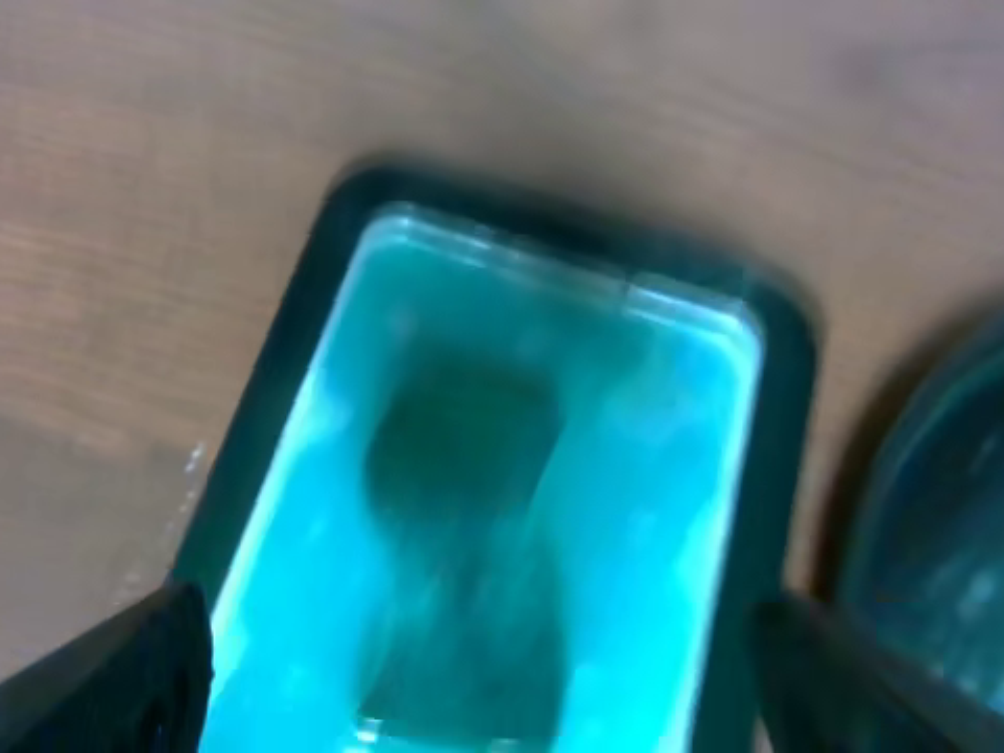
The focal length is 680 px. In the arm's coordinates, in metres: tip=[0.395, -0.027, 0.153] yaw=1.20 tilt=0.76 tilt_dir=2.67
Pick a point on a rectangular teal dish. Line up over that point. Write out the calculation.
Rectangular teal dish: pixel (283, 356)
Going straight down, the gripper lands at: (437, 600)
Offset right in the picture ≈ -0.060 m
Offset up in the picture ≈ 0.085 m
Picture right, in the arm's axes = (cos(yaw), sin(yaw)) = (cos(1.20), sin(1.20)) = (0.362, 0.932)
Picture up, in the arm's axes = (-sin(yaw), cos(yaw)) = (-0.932, 0.362)
Move = offset right × picture right + offset up × picture up = -0.060 × (0.362, 0.932) + 0.085 × (-0.932, 0.362) = (-0.101, -0.025) m
Goal = tip + move = (0.395, -0.027) + (-0.101, -0.025) = (0.294, -0.052) m
Distance to move = √((-0.101)² + (-0.025)²) = 0.104 m
Lined up before moving (within 0.02 m)? 0.104 ≥ 0.02, so no
